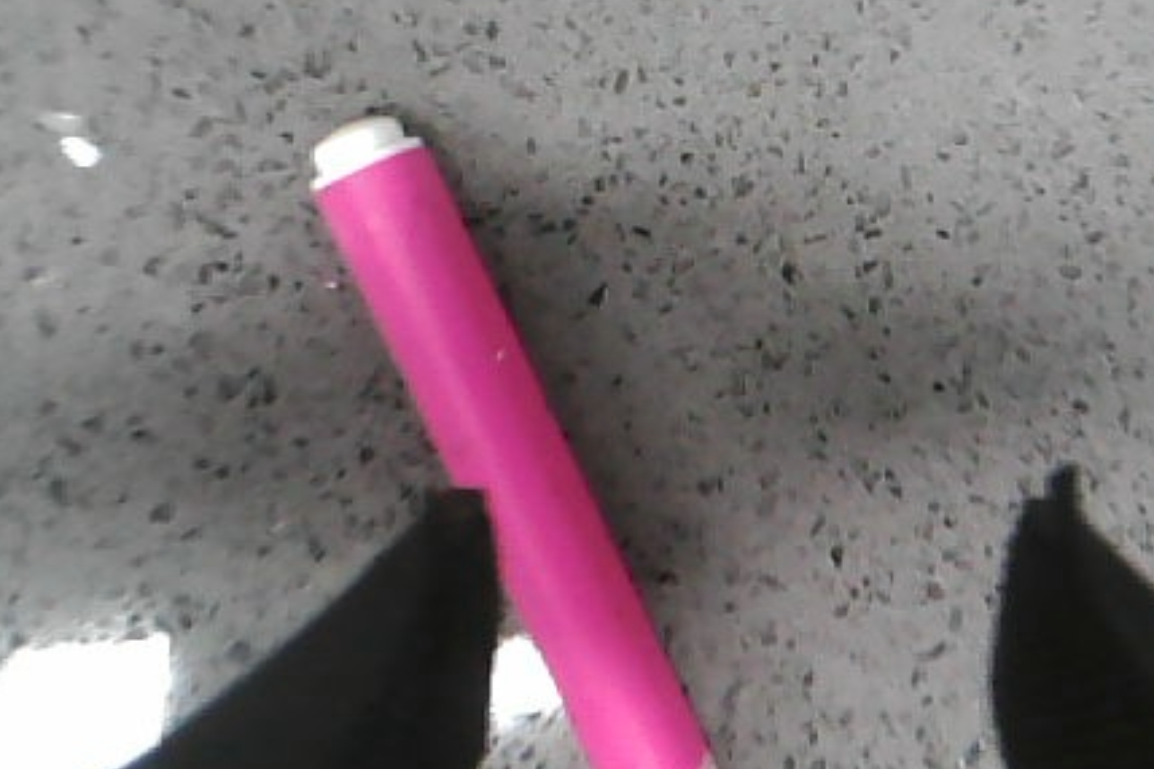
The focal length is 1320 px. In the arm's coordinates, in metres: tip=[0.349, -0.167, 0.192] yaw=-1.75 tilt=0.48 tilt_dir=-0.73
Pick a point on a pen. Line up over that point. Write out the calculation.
Pen: at (507, 469)
Spot straight below the gripper: (600, 456)
Offset right in the picture ~ -0.014 m
Offset up in the picture ~ 0.000 m
Picture right, in the arm's axes = (cos(yaw), sin(yaw)) = (cos(-1.75), sin(-1.75)) = (-0.178, -0.984)
Picture up, in the arm's axes = (-sin(yaw), cos(yaw)) = (0.984, -0.178)
Move = offset right * picture right + offset up * picture up = -0.014 * (-0.178, -0.984) + 0.000 * (0.984, -0.178) = (0.002, 0.014) m
New position = tip + move = (0.349, -0.167) + (0.002, 0.014) = (0.351, -0.153) m
Length of the move = sqrt(0.002**2 + 0.014**2) = 0.014 m
Lined up already (within 0.02 m)? 0.014 < 0.02, so yes
